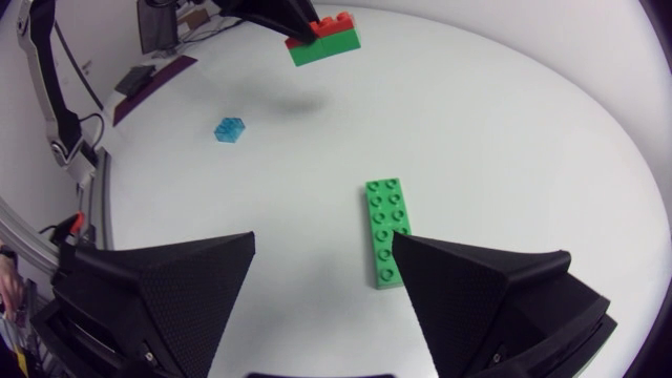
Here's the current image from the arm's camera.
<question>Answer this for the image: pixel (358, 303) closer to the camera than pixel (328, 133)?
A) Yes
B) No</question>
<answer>A</answer>
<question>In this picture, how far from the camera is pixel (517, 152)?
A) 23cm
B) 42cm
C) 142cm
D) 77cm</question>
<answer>A</answer>
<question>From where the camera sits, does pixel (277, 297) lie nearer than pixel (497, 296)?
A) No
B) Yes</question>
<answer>A</answer>
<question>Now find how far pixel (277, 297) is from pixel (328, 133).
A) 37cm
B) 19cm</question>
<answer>B</answer>
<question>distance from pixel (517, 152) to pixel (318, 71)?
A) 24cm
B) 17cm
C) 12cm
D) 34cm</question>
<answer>D</answer>
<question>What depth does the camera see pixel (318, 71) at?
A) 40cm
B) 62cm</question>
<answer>A</answer>
